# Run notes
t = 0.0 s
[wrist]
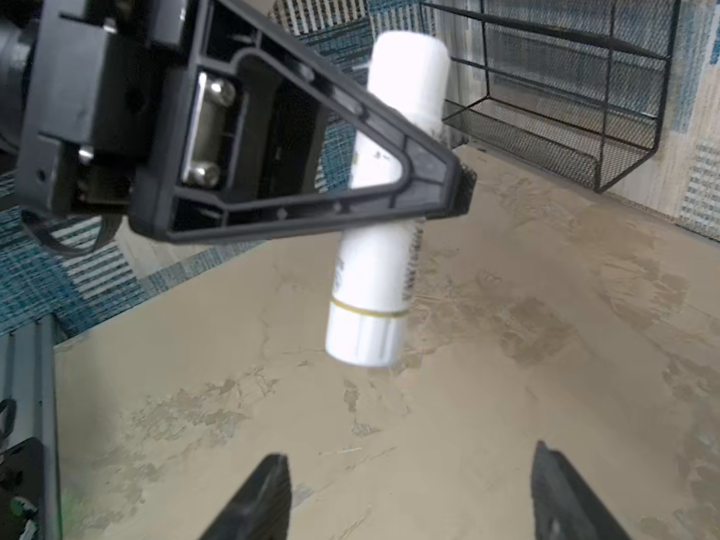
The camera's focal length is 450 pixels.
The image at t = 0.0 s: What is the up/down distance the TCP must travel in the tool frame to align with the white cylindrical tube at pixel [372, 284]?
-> 1.6 centimeters up.
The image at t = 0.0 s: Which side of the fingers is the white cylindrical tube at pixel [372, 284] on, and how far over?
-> 1.0 centimeters left.
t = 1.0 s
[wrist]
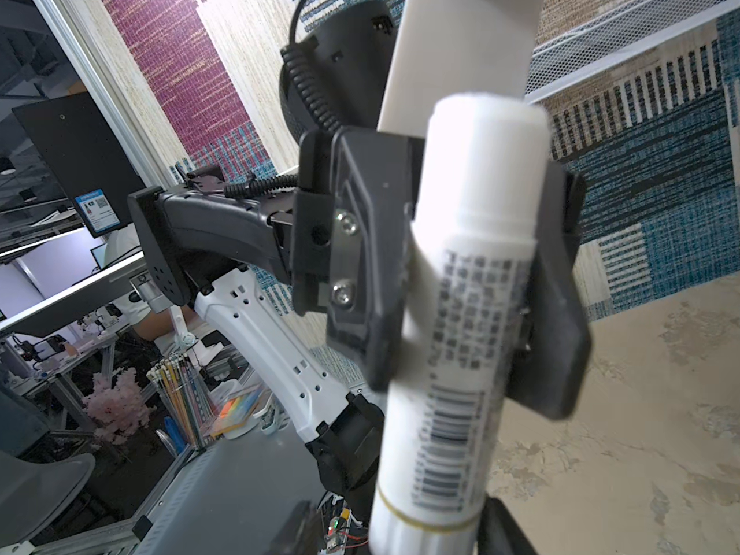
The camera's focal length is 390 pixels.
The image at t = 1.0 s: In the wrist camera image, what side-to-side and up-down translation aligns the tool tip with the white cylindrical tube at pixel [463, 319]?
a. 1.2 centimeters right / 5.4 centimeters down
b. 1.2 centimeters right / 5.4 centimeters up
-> b
